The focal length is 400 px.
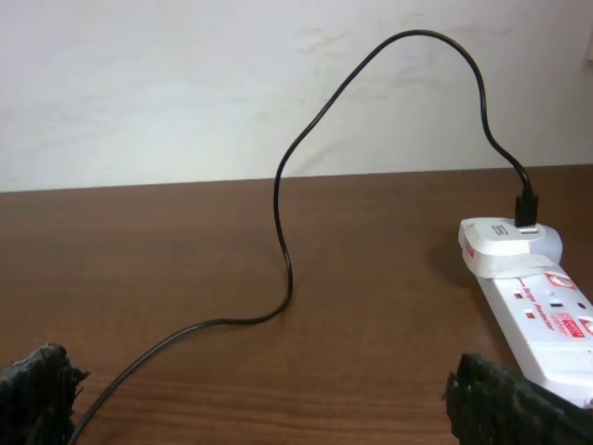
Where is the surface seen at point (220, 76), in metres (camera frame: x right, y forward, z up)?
(-0.107, 0.556, 0.206)

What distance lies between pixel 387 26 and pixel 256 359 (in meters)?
0.44

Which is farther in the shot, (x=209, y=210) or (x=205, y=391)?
(x=209, y=210)

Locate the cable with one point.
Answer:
[279,235]

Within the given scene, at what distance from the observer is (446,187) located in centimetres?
55.9

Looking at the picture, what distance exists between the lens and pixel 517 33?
518mm

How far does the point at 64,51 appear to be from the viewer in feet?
1.79

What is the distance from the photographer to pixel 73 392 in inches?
3.68

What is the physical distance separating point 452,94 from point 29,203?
2.166ft

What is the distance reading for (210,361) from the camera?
0.31 metres

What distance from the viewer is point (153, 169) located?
0.63 metres

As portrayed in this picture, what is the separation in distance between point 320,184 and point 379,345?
0.32 metres

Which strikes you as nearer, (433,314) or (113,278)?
(433,314)

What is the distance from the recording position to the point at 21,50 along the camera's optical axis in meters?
0.55

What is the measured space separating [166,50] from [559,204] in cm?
54.0

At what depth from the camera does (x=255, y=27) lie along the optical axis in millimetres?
525

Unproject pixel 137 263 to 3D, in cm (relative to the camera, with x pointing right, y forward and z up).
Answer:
(-18.0, 44.1, -4.7)

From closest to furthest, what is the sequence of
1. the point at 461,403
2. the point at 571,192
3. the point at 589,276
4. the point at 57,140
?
the point at 461,403 → the point at 589,276 → the point at 571,192 → the point at 57,140
